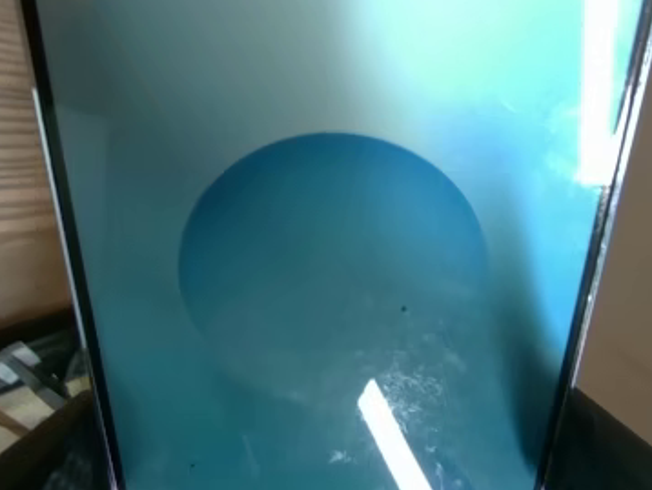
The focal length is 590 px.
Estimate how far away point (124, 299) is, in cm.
8.0
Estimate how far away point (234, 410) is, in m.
0.087
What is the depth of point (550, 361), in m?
0.085
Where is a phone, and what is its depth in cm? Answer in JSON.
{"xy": [339, 61], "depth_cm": 6.9}
